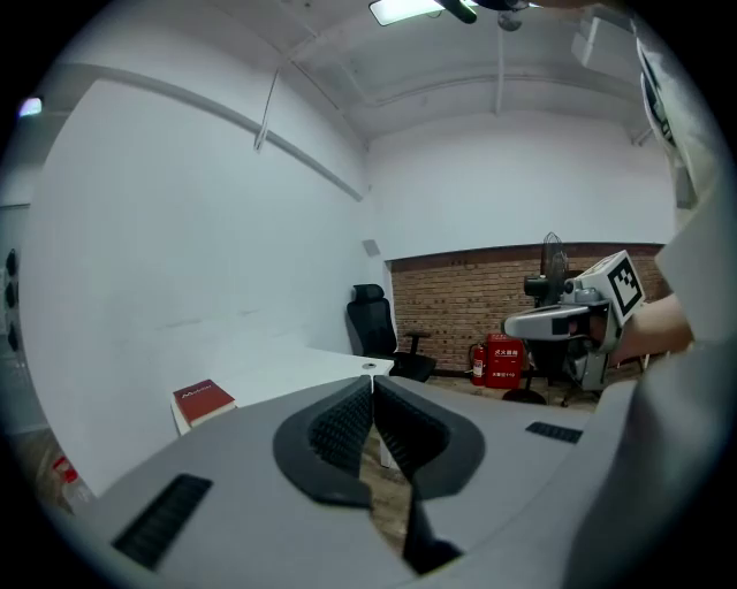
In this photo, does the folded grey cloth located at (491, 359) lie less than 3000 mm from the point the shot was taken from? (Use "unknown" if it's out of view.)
unknown
